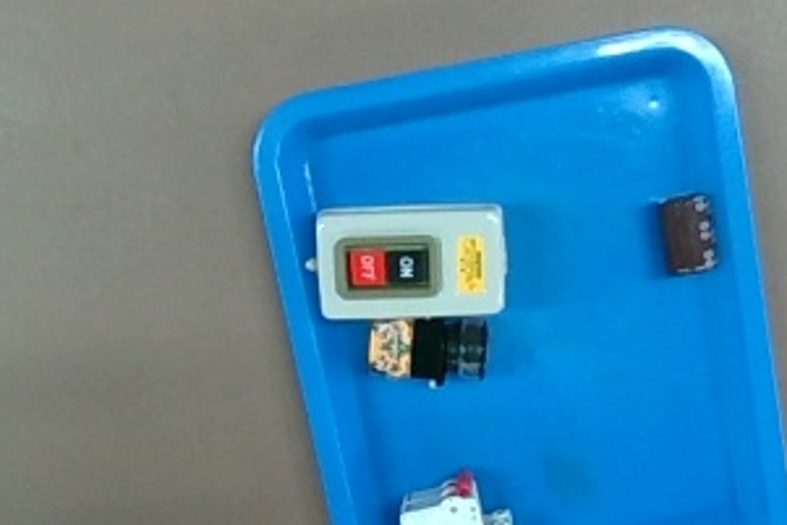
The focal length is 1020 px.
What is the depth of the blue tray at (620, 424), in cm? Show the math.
Physical size ≈ 25.9 cm
Edges: (304, 387), (761, 301)
Apparent size = sqrt((761 - 304)^2 + (387 - 301)^2) = 465 px
Distance from the camera = focal length * physical size / apparent size = 1020 * 25.9 / 465 = 56.8 cm
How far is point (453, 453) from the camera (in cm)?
60.6
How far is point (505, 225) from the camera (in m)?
0.58
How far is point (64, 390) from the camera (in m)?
0.59
